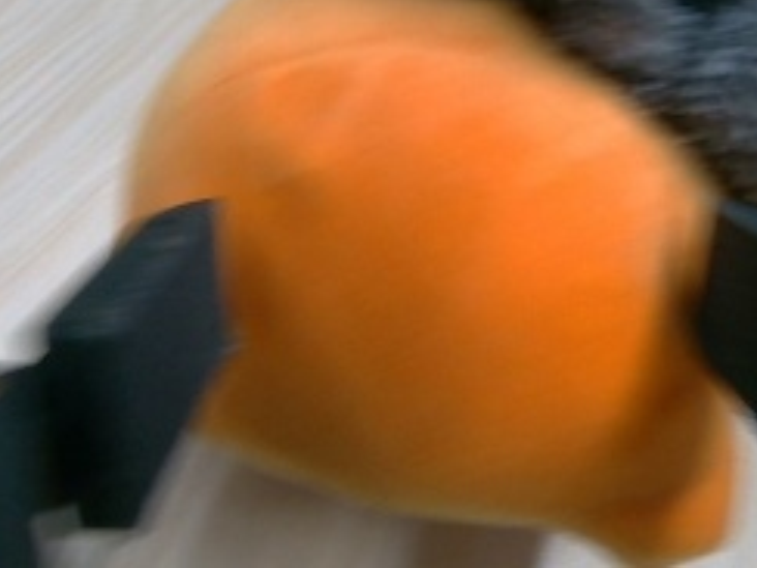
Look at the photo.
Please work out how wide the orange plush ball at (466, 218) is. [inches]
3.2 inches
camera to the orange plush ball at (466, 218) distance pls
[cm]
9.4 centimeters
